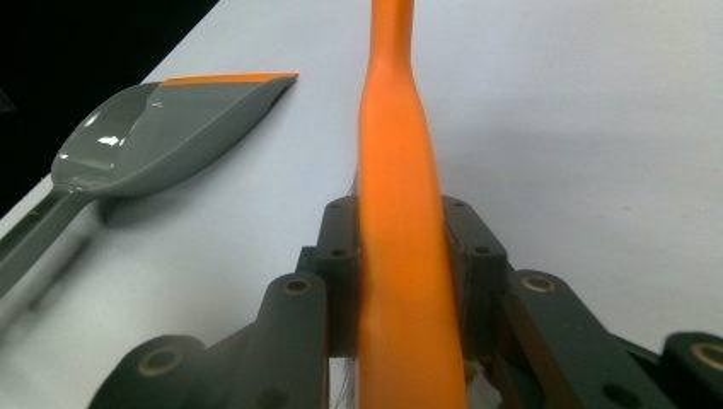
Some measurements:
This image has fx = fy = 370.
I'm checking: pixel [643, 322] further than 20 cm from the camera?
No.
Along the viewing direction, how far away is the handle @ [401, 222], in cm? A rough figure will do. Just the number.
9
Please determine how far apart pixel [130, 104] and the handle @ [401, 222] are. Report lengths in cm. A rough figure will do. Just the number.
35
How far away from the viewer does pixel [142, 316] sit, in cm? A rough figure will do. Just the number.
20
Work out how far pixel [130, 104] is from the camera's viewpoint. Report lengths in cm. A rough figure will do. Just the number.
34
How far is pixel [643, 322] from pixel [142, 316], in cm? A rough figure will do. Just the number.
22
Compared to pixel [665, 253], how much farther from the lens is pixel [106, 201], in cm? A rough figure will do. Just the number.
16
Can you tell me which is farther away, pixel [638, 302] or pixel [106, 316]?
pixel [106, 316]
